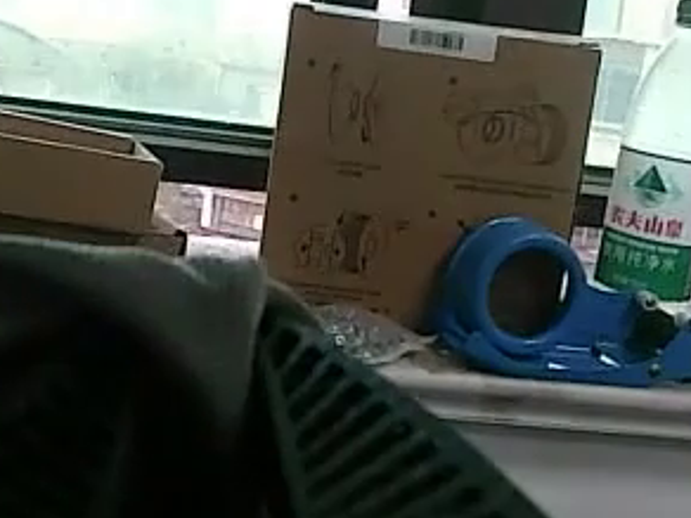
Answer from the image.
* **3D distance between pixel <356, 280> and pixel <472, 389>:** 11cm
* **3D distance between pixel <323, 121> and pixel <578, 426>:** 23cm
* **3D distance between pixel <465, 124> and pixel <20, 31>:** 46cm
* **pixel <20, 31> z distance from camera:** 92cm
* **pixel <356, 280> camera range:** 68cm
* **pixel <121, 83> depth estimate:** 94cm
